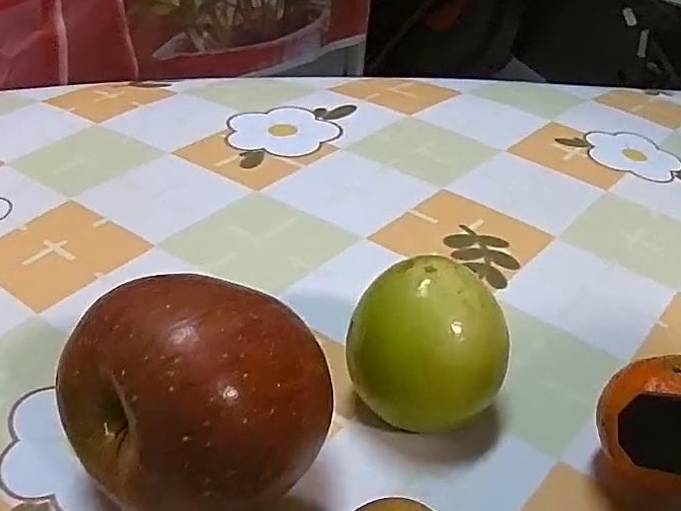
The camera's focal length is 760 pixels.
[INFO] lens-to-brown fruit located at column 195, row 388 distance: 15.3 cm
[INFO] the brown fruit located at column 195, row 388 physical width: 6.1 cm
